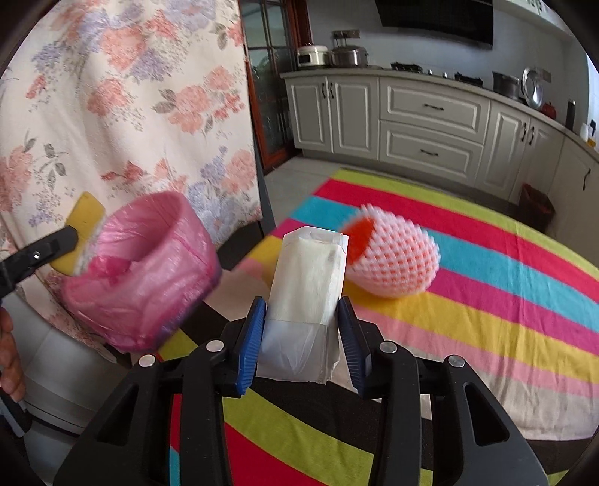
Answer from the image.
Prompt: Which direction, right or left, would a robot push the white paper packet to get it to the pink bag at pixel (x=154, y=264)? Answer in JSON.
Response: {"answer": "left"}

Prompt: Relative to the camera, is the pink bag at pixel (x=154, y=264) closer or farther than the white paper packet? Answer in JSON.
Response: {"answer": "farther"}

Prompt: width of the white paper packet more than 0.72 in? Answer in JSON.
Response: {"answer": true}

Prompt: Which direction on screen, down or up, brings the pink bag at pixel (x=154, y=264) to the striped cloth at pixel (x=319, y=439)? Answer in JSON.
Response: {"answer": "down"}

Prompt: When the white paper packet is moved to the pink bag at pixel (x=154, y=264), is the motion up or down in the image? Answer in JSON.
Response: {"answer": "up"}

Prompt: With the pink bag at pixel (x=154, y=264) as reference, answer right or left: where is the striped cloth at pixel (x=319, y=439) in the image? Answer in JSON.
Response: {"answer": "right"}

Prompt: When the striped cloth at pixel (x=319, y=439) is the comparison point, does the pink bag at pixel (x=154, y=264) sit closer to the camera or farther from it? Answer in JSON.
Response: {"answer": "farther"}

